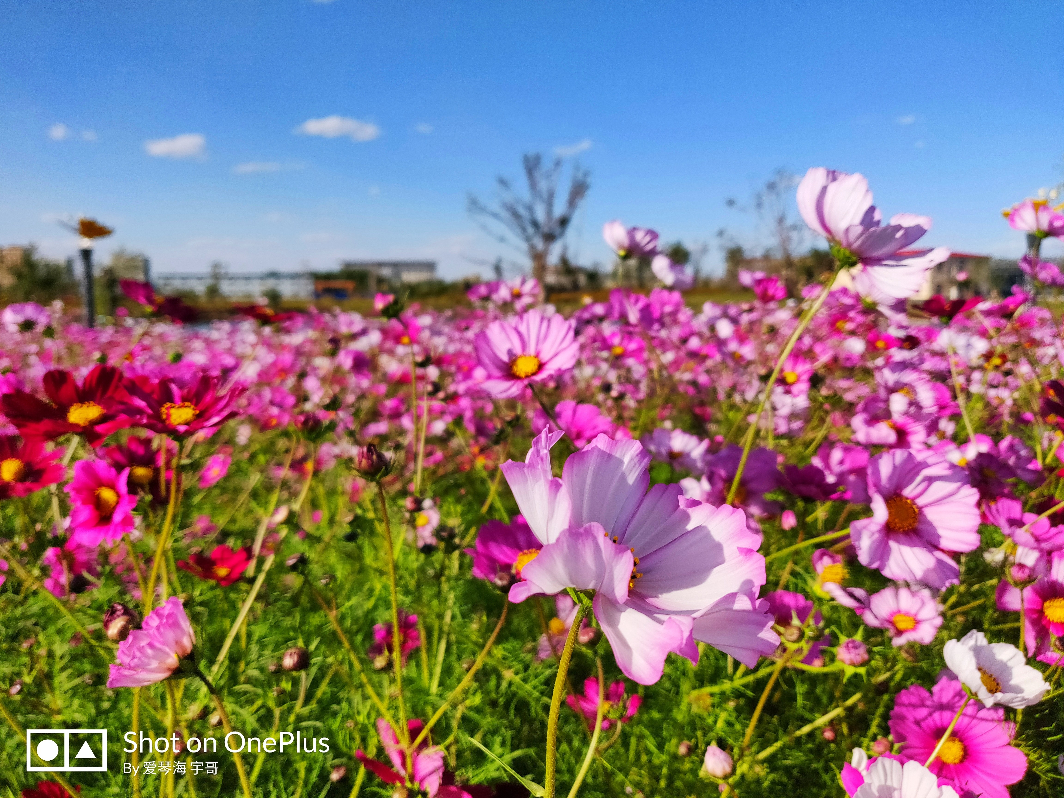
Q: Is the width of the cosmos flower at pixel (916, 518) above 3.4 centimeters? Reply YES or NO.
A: YES
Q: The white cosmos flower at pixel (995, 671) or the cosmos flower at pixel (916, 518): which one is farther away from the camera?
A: the cosmos flower
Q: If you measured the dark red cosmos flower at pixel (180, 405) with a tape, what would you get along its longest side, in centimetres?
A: 5.8 centimeters
